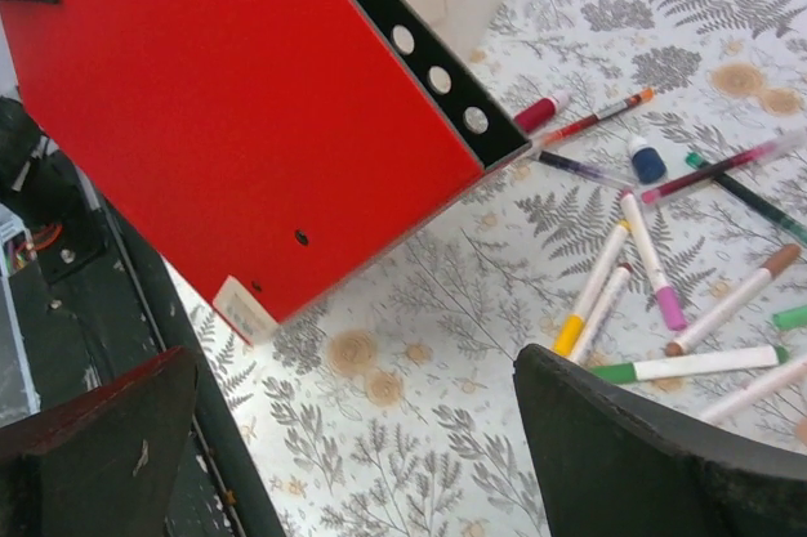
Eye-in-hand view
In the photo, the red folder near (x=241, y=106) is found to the left of the gripper.
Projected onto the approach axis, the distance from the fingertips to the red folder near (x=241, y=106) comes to 4.0 in.
